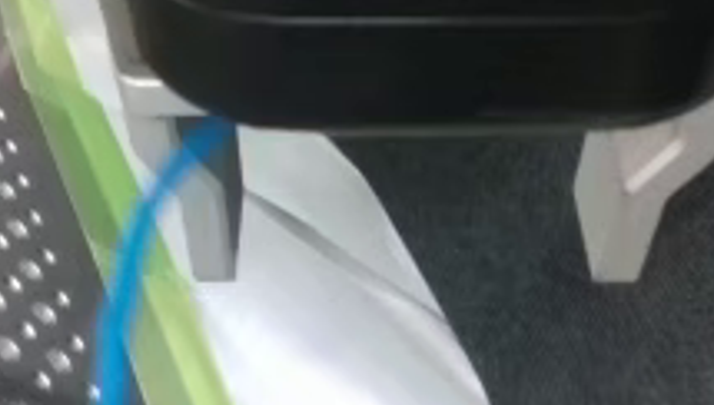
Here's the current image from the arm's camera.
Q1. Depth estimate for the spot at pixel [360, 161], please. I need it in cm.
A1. Roughly 85.4 cm from the viewpoint.

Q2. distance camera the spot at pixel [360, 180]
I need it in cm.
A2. 82.2 cm.

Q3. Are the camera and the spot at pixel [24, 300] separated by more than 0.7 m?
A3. No

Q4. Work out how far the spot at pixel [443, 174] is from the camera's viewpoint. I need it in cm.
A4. I'd estimate 79.5 cm.

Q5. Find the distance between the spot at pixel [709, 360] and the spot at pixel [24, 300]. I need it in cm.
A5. About 40.6 cm.

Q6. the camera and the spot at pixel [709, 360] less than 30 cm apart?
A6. No

